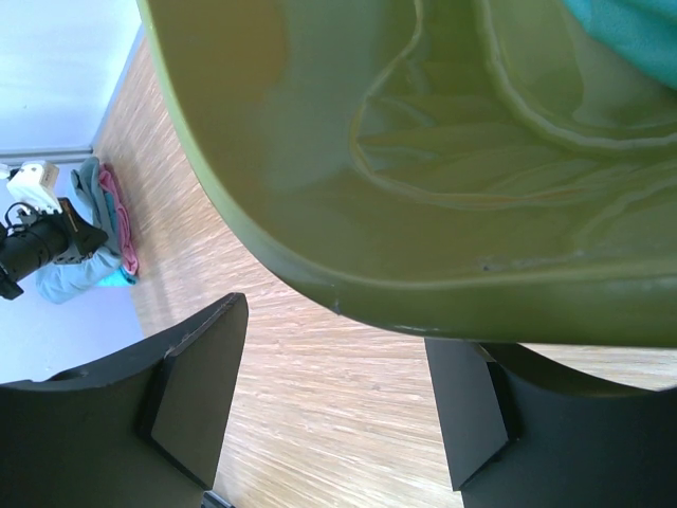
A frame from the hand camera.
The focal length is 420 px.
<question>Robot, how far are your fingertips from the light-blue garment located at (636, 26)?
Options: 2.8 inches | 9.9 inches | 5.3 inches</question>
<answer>5.3 inches</answer>
